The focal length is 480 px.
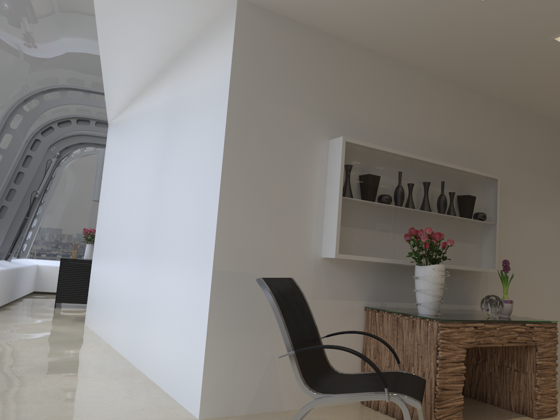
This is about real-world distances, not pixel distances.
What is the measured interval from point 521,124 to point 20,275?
8.42 meters

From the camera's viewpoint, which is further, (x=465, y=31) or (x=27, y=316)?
(x=27, y=316)

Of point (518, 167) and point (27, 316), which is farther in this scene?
point (27, 316)

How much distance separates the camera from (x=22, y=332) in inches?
226

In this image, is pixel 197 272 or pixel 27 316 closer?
pixel 197 272

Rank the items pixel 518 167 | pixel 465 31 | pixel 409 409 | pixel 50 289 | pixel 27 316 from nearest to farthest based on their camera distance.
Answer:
pixel 409 409
pixel 465 31
pixel 518 167
pixel 27 316
pixel 50 289

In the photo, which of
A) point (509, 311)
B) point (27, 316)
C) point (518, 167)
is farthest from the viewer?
point (27, 316)

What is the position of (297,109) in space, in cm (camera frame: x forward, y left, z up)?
(368, -13, 76)

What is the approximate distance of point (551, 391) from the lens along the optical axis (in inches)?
152

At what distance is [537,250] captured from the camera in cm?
519

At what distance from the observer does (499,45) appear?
3866 millimetres

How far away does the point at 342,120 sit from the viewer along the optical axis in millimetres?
3902

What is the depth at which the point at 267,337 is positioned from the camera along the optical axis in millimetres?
3436

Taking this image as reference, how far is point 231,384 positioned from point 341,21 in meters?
2.76

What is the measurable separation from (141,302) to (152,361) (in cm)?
67

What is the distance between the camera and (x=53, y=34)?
5083 millimetres

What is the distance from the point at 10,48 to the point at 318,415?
4749mm

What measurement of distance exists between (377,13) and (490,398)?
3266 millimetres

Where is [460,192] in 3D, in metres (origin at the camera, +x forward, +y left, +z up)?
(4.34, -1.61, 0.16)

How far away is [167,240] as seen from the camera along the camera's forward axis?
4.14 m

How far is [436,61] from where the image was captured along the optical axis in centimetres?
424

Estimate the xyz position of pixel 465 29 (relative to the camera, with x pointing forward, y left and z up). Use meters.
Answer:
(3.66, -1.40, 1.36)

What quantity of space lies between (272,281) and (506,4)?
2443 millimetres
